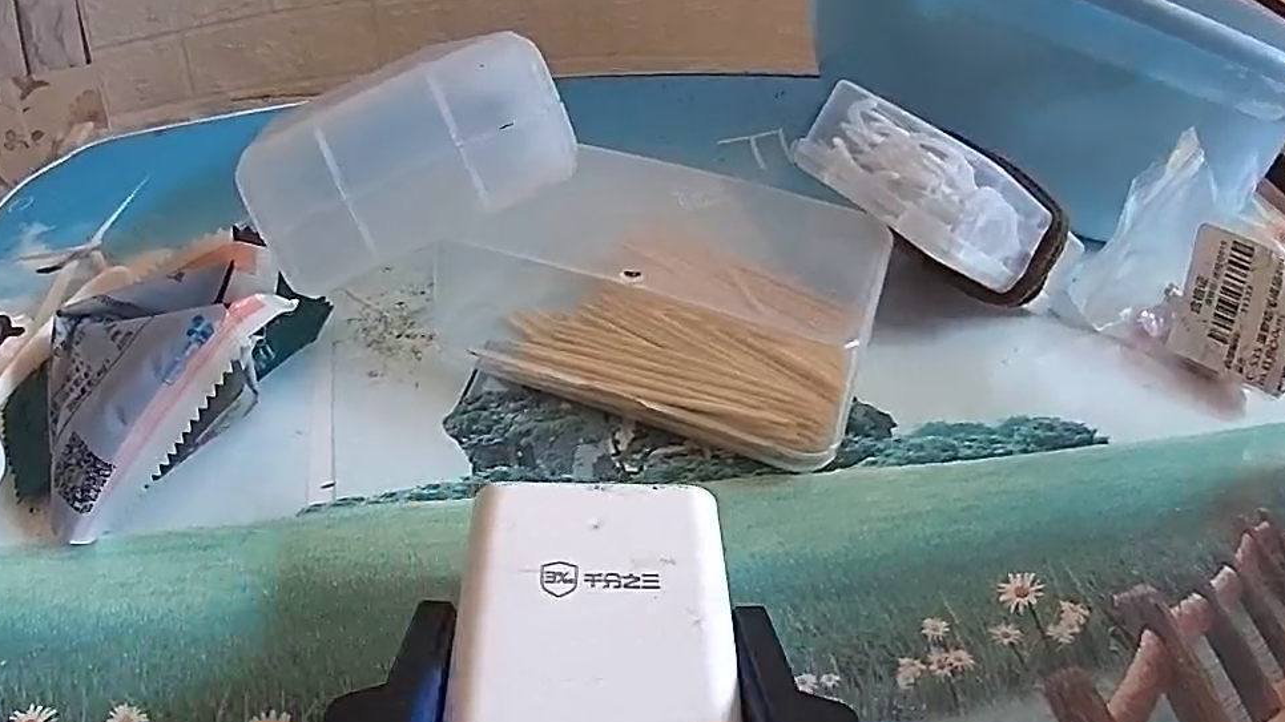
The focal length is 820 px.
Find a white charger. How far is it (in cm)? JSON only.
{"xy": [592, 672], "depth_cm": 9.9}
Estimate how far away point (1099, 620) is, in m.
0.133
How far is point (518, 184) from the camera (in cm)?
14.5
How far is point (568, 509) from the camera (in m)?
0.118
